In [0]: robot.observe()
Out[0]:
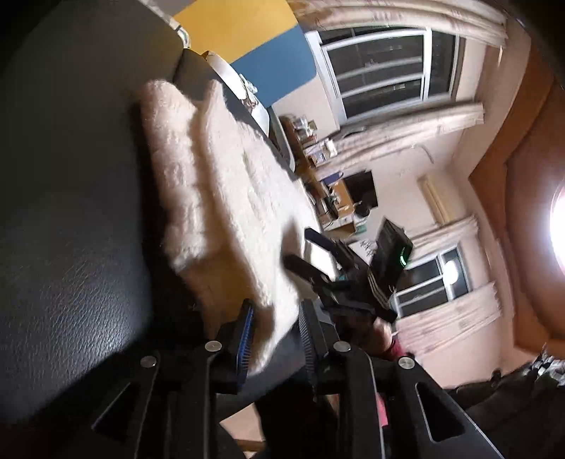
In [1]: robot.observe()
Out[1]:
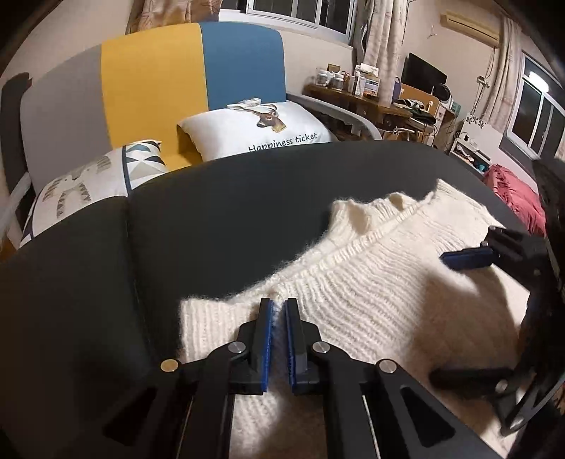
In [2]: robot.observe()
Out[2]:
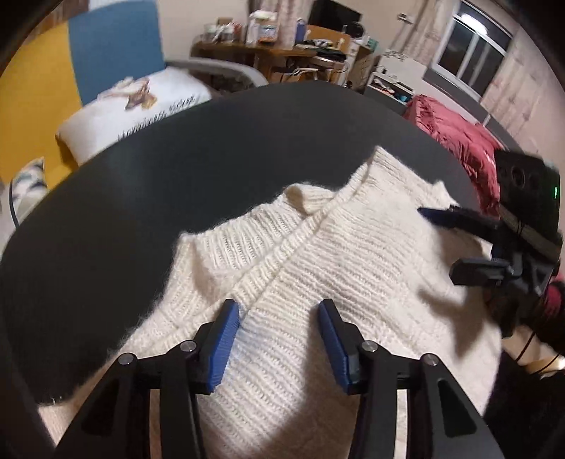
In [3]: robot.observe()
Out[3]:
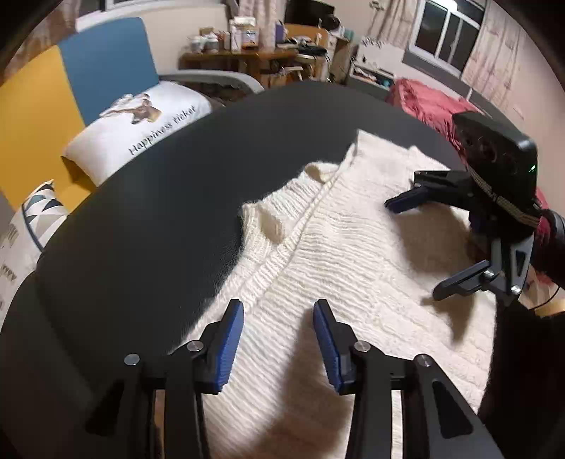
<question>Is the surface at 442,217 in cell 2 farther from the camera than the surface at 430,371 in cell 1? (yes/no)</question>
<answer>yes</answer>
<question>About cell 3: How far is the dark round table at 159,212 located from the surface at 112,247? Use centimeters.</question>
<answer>6.4</answer>
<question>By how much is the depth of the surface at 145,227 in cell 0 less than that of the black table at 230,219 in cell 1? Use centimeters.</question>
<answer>7.3</answer>
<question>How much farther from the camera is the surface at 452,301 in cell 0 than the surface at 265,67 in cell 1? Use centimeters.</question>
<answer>181.2</answer>
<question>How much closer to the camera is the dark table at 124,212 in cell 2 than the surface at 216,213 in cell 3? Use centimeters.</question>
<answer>4.9</answer>
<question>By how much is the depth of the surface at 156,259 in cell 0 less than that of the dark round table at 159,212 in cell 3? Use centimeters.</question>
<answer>7.2</answer>
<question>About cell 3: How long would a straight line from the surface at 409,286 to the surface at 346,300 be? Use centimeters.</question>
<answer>5.7</answer>
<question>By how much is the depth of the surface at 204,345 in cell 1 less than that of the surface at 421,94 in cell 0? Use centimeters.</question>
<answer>128.3</answer>
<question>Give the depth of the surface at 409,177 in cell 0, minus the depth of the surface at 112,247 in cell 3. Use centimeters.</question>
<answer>259.4</answer>
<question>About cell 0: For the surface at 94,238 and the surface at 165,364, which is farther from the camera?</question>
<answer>surface at 94,238</answer>
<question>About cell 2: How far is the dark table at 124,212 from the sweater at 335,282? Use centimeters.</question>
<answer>18.7</answer>
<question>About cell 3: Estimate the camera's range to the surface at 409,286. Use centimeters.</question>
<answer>14.5</answer>
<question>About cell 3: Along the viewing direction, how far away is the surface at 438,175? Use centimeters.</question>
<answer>18.4</answer>
